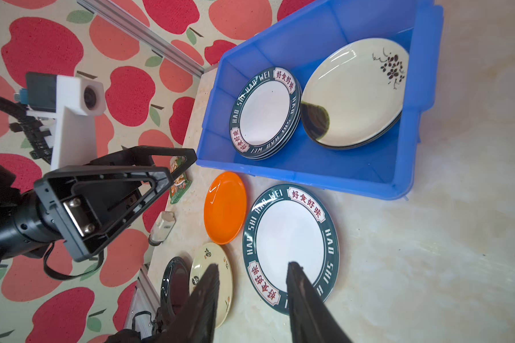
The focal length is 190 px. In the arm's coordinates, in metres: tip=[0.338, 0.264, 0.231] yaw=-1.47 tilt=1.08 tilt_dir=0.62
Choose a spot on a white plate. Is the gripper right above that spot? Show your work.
White plate: at (353, 95)
Spot straight below the gripper: (369, 258)
Offset right in the image: about 0.030 m (measured parallel to the ground, though from here the point appears left of the landing spot)
Offset up in the image: about 0.210 m
Image right, in the arm's axes = (cos(yaw), sin(yaw)) = (cos(-1.47), sin(-1.47)) = (0.101, -0.995)
Image up, in the arm's axes = (-sin(yaw), cos(yaw)) = (0.995, 0.101)
Move = offset right * image right + offset up * image up = 0.030 * (0.101, -0.995) + 0.210 * (0.995, 0.101) = (0.212, -0.009) m
New position = tip + move = (0.338, 0.264) + (0.212, -0.009) = (0.550, 0.255) m
Distance to move = sqrt(0.212^2 + (-0.009)^2) = 0.212 m
Lined up (within 0.02 m)? 0.212 >= 0.02, so no
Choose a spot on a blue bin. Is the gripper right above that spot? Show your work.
Blue bin: at (370, 170)
Spot straight below the gripper: (369, 258)
Offset right in the image: about 0.025 m
Offset up in the image: about 0.102 m
Image right, in the arm's axes = (cos(yaw), sin(yaw)) = (cos(-1.47), sin(-1.47)) = (0.101, -0.995)
Image up, in the arm's axes = (-sin(yaw), cos(yaw)) = (0.995, 0.101)
Move = offset right * image right + offset up * image up = 0.025 * (0.101, -0.995) + 0.102 * (0.995, 0.101) = (0.104, -0.015) m
New position = tip + move = (0.338, 0.264) + (0.104, -0.015) = (0.442, 0.249) m
Distance to move = sqrt(0.104^2 + (-0.015)^2) = 0.105 m
Lined up (within 0.02 m)? 0.105 >= 0.02, so no
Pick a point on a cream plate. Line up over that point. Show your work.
Cream plate: at (209, 254)
Spot straight below the gripper: (369, 258)
Offset right in the image: about -0.337 m
Offset up in the image: about 0.005 m
Image right, in the arm's axes = (cos(yaw), sin(yaw)) = (cos(-1.47), sin(-1.47)) = (0.101, -0.995)
Image up, in the arm's axes = (-sin(yaw), cos(yaw)) = (0.995, 0.101)
Move = offset right * image right + offset up * image up = -0.337 * (0.101, -0.995) + 0.005 * (0.995, 0.101) = (-0.029, 0.336) m
New position = tip + move = (0.338, 0.264) + (-0.029, 0.336) = (0.309, 0.600) m
Distance to move = sqrt((-0.029)^2 + 0.336^2) = 0.337 m
Already lined up (within 0.02 m)? 0.337 >= 0.02, so no
